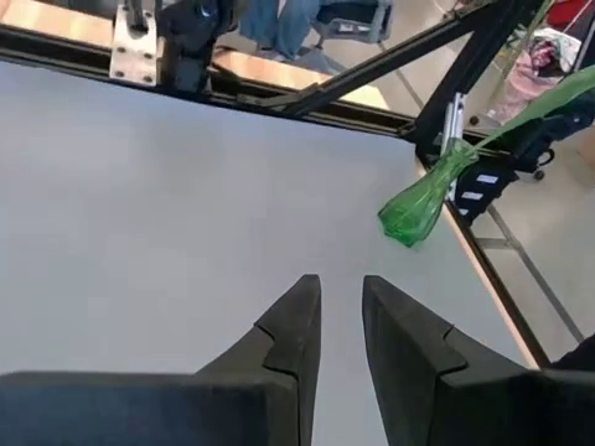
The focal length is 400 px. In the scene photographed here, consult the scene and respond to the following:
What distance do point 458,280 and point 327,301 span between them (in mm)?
182

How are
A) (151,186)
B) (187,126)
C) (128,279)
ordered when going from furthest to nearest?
(187,126) > (151,186) > (128,279)

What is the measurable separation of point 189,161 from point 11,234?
17.4 centimetres

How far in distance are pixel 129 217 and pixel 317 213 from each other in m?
0.194

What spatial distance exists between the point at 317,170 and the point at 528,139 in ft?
1.468

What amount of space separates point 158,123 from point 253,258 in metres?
0.197

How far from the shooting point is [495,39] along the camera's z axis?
508 millimetres

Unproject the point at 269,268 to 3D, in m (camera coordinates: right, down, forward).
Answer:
(-0.026, 0.042, 0.378)

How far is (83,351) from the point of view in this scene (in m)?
0.277

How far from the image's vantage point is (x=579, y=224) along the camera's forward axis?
2.651 meters

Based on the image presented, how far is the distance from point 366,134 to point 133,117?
0.320 m

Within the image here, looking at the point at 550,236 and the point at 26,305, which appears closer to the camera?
the point at 26,305

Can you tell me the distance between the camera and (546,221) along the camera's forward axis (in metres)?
2.519

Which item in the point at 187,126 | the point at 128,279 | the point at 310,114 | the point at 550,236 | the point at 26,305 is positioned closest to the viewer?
the point at 26,305

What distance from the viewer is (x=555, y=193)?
111.25 inches

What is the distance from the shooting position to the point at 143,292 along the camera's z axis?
1.047 feet

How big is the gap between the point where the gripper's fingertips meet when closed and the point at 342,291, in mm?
287

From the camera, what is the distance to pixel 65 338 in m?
0.278

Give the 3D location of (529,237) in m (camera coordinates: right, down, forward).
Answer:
(1.380, 0.084, 2.332)

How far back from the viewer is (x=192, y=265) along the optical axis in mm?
351

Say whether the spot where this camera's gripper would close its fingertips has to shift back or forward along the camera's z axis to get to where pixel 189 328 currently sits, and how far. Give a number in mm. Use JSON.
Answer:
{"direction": "forward", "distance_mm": 204}

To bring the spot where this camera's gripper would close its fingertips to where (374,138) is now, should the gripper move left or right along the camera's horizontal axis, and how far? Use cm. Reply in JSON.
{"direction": "right", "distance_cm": 10.3}

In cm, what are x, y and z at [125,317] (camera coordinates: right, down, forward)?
(-12.8, 7.1, 30.2)

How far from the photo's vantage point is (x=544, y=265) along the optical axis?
86.06 inches

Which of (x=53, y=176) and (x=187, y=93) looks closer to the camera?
(x=53, y=176)

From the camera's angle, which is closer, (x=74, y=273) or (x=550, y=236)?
(x=74, y=273)

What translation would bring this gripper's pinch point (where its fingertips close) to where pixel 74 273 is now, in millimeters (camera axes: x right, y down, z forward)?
(-184, 19, 202)
